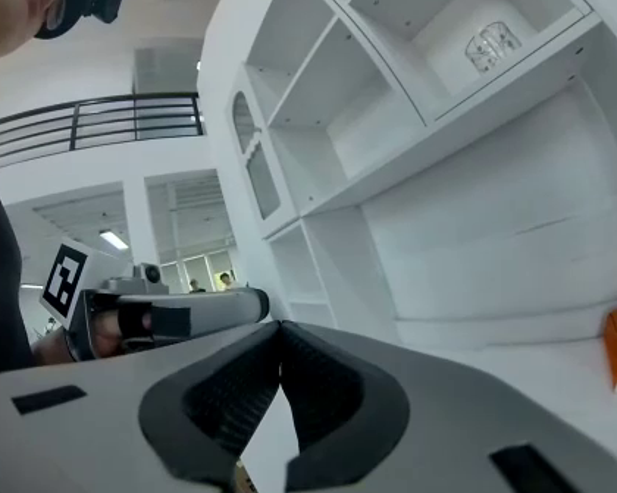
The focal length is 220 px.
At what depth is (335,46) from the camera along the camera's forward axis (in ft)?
1.30

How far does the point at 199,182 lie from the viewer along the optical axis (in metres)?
2.47

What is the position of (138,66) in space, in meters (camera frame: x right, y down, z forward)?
(-2.484, -2.628, 2.092)

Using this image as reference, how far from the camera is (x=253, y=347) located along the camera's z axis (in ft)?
0.31

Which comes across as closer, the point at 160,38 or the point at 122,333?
the point at 122,333

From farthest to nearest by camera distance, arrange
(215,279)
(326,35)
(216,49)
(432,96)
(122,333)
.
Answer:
(215,279) → (216,49) → (326,35) → (432,96) → (122,333)

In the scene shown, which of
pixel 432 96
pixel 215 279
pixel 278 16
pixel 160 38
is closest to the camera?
pixel 432 96

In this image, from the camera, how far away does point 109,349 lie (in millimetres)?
121

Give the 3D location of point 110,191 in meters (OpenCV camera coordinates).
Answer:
(-2.107, -0.541, 1.801)

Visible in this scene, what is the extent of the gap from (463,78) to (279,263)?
80.2 cm

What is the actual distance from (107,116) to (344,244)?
3.28m

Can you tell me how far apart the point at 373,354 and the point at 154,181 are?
259.3 centimetres

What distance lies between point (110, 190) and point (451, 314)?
2.88m

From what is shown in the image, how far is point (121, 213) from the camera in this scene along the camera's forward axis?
2323 millimetres

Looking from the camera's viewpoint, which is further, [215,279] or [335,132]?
[215,279]

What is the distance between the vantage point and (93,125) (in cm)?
172.9

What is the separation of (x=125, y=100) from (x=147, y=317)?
3.45 metres

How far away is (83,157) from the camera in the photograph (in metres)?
1.51

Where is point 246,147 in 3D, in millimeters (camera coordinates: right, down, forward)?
(-244, -391, 801)

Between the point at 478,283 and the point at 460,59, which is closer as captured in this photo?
the point at 460,59

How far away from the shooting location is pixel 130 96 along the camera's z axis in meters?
1.96

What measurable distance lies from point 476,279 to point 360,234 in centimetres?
36.5

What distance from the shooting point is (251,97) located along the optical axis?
25.67 inches
